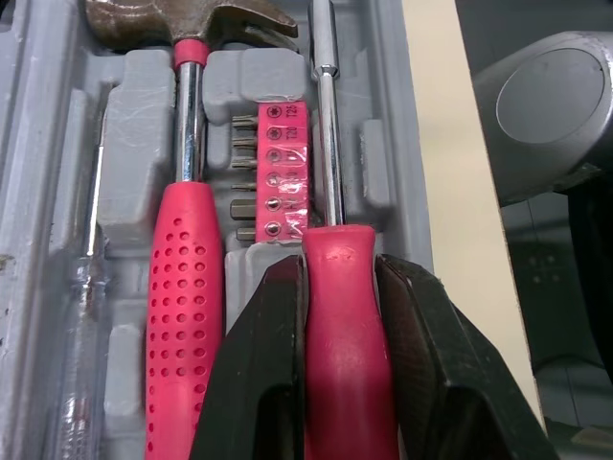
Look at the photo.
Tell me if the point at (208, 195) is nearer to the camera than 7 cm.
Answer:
Nope
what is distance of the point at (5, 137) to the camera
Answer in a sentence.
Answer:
Looking through the camera, the point at (5, 137) is about 11.5 cm away.
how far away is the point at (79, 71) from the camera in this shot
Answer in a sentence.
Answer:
The estimated depth of the point at (79, 71) from the camera is 12.4 cm.
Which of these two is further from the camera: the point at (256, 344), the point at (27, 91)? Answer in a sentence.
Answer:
Comparing the point at (27, 91) and the point at (256, 344), the more distant object is the point at (27, 91).
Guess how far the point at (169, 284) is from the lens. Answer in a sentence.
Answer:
The z-distance from the camera to the point at (169, 284) is 10.6 cm.
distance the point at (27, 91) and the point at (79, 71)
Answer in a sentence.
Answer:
The point at (79, 71) lies at a distance from the point at (27, 91) of about 1.7 cm.
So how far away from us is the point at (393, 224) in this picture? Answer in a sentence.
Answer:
Relative to the camera, the point at (393, 224) sits at a depth of 11.5 cm.
